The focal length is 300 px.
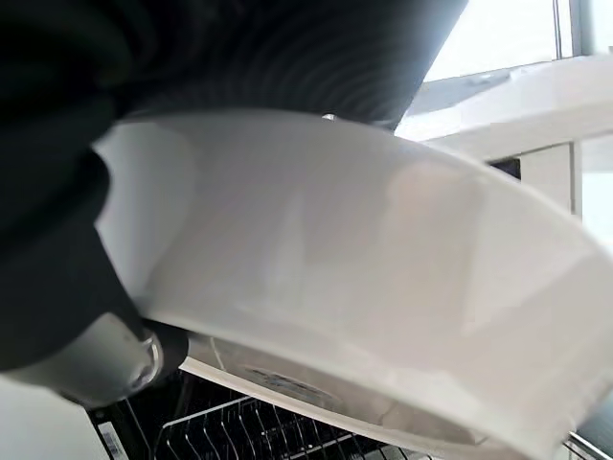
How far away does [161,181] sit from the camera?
7.6 cm

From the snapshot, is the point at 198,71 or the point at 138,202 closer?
the point at 198,71

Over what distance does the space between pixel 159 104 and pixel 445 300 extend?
80mm

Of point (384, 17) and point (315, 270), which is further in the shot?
point (315, 270)

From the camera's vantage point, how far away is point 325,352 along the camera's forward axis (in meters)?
0.07

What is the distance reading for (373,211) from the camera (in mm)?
72

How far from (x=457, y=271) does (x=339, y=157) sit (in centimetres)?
4.1

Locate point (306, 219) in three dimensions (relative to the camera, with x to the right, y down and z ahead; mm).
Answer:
(3, -6, 72)

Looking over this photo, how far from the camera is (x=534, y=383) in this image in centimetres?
8.2

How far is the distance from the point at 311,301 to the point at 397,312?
0.02 metres

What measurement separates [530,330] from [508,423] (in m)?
0.03

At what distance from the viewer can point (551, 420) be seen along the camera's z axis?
0.283 feet

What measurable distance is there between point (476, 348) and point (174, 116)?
92mm

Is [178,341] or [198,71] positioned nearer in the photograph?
[198,71]

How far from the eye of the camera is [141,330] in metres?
0.07

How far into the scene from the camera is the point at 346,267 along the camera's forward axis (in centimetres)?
7.2

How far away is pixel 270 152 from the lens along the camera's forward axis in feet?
0.24

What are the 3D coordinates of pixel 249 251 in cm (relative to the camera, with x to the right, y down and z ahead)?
(-1.0, 0.1, 7.4)

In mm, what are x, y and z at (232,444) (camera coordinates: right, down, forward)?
(-85, 281, 432)

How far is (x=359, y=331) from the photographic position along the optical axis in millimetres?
71

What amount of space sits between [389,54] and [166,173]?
5.6 centimetres
